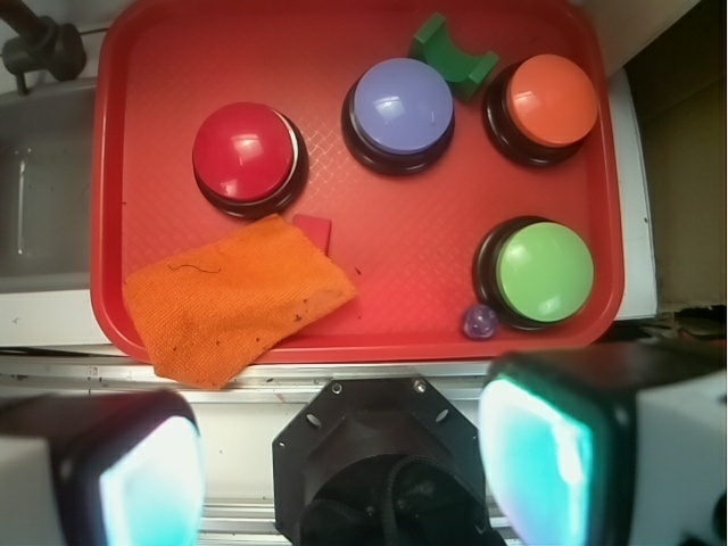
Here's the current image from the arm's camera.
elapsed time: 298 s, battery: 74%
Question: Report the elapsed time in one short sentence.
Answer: The elapsed time is 298 s.

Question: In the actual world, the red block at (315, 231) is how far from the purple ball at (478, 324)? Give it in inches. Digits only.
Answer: 5.5

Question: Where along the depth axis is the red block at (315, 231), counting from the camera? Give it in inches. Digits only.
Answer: 11.2

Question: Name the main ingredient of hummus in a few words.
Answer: Chickpeas

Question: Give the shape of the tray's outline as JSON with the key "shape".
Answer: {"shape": "rounded rectangle"}

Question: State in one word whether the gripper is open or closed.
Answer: Open

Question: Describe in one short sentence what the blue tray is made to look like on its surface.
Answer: The tray is red, not blue, and its surface has a fine textured pattern.

